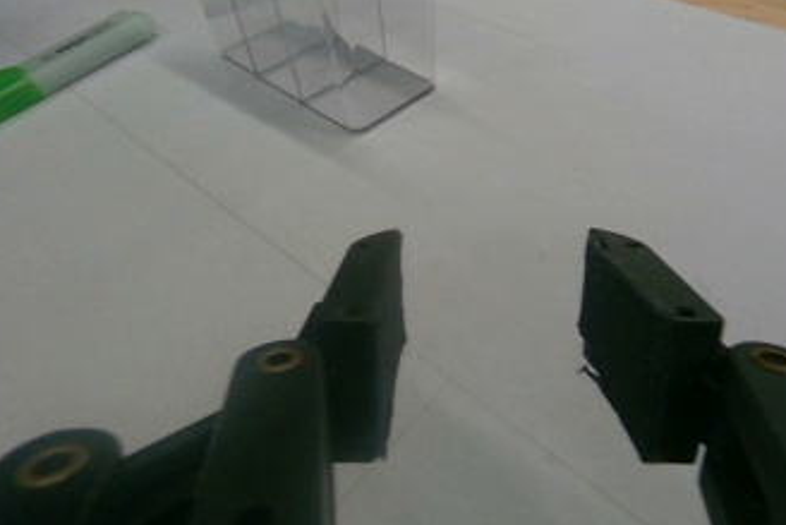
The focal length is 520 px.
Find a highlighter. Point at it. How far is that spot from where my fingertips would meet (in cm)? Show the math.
Where the fingertips would meet: at (488, 274), depth ≈ 11.2 cm
Highlighter: at (5, 92), depth ≈ 26.5 cm
Ahead = object depth - fingertip depth = 26.5 - 11.2 = 15.3 cm
Right of the fingertips ≈ -23.5 cm
Down from the fingertips ≈ -8.4 cm
Total distance = √(ahead² + right² + down²) = √(15.3² + (-23.5)² + (-8.4)²) = 29.3 cm
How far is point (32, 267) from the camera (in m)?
0.202
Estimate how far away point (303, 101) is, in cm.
26.8
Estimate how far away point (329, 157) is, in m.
0.242
